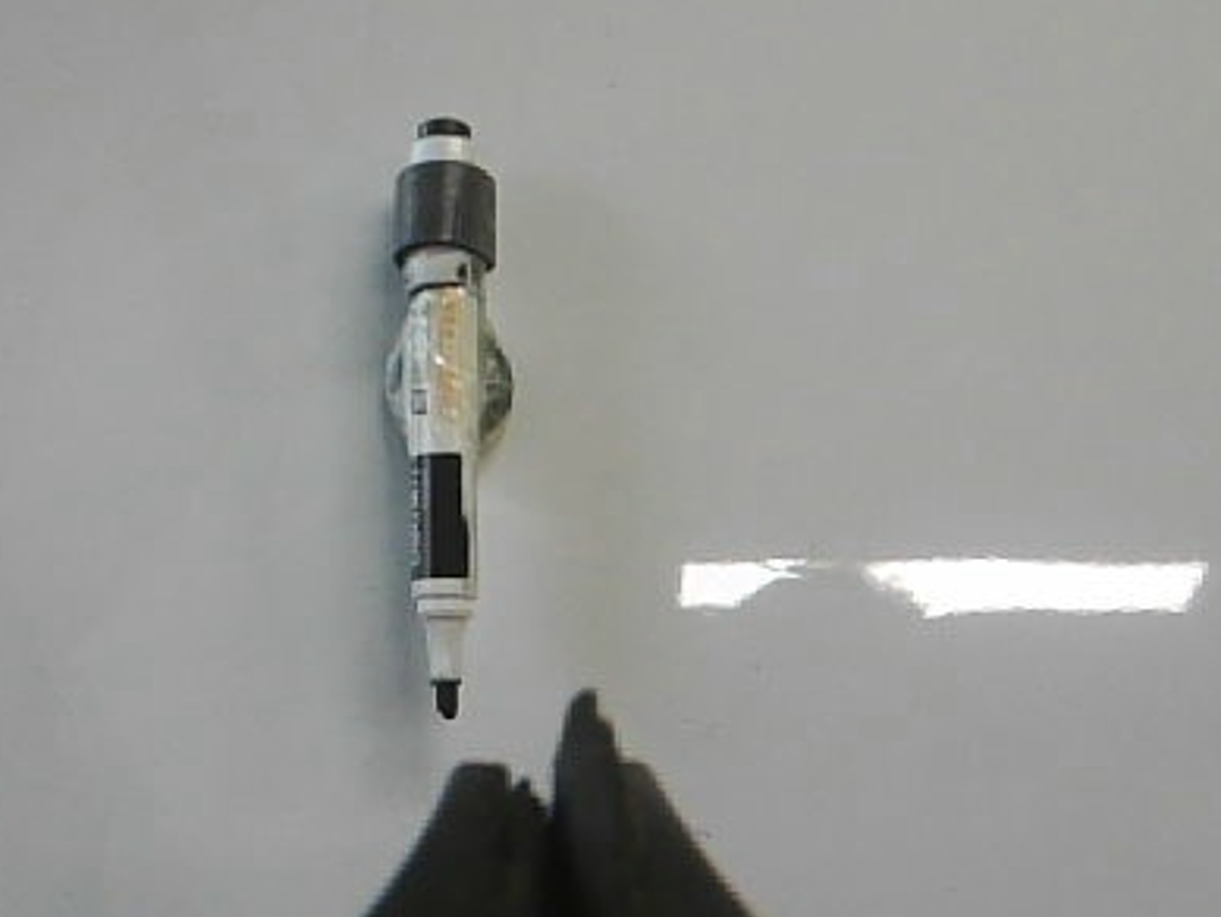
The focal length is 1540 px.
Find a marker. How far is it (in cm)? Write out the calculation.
Position in the image: (441, 406)
Opposite edges: (450, 120), (450, 717)
Span in pixels = 717 − 120 = 597 px
True span ≈ 13.8 cm
Distance = focal length × true span / span in pixels = 1540 × 13.8 / 597 = 35.6 cm
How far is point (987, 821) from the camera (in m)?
0.36
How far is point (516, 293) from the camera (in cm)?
37.7
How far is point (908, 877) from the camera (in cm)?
35.6
